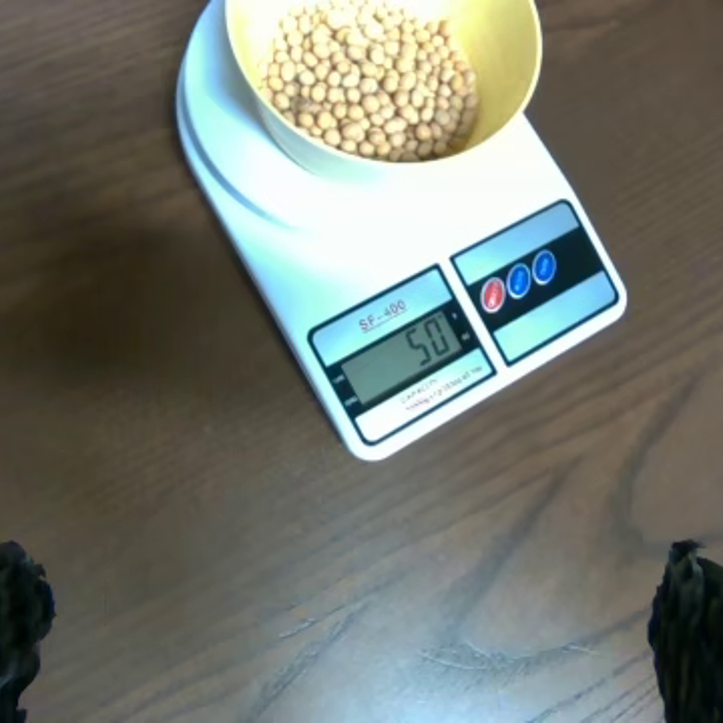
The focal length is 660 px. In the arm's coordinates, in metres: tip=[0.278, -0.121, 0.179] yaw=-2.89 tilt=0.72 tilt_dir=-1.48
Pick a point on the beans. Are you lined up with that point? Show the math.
Beans: pixel (370, 75)
Spot straight below the gripper: (292, 553)
Offset right in the image ≈ 0.022 m
Offset up in the image ≈ 0.191 m
Image right, in the arm's axes = (cos(yaw), sin(yaw)) = (cos(-2.89), sin(-2.89)) = (-0.969, -0.249)
Image up, in the arm's axes = (-sin(yaw), cos(yaw)) = (0.249, -0.969)
Move = offset right * image right + offset up * image up = 0.022 * (-0.969, -0.249) + 0.191 * (0.249, -0.969) = (0.026, -0.191) m
New position = tip + move = (0.278, -0.121) + (0.026, -0.191) = (0.304, -0.312) m
Distance to move = sqrt(0.026^2 + (-0.191)^2) = 0.193 m
Lined up (within 0.02 m)? 0.193 >= 0.02, so no
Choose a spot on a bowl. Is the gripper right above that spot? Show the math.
Bowl: pixel (517, 81)
Spot straight below the gripper: (292, 553)
Offset right in the image ≈ 0.078 m
Offset up in the image ≈ 0.181 m
Image right, in the arm's axes = (cos(yaw), sin(yaw)) = (cos(-2.89), sin(-2.89)) = (-0.969, -0.249)
Image up, in the arm's axes = (-sin(yaw), cos(yaw)) = (0.249, -0.969)
Move = offset right * image right + offset up * image up = 0.078 * (-0.969, -0.249) + 0.181 * (0.249, -0.969) = (-0.031, -0.195) m
New position = tip + move = (0.278, -0.121) + (-0.031, -0.195) = (0.247, -0.316) m
Distance to move = sqrt((-0.031)^2 + (-0.195)^2) = 0.197 m
Lined up (within 0.02 m)? 0.197 >= 0.02, so no
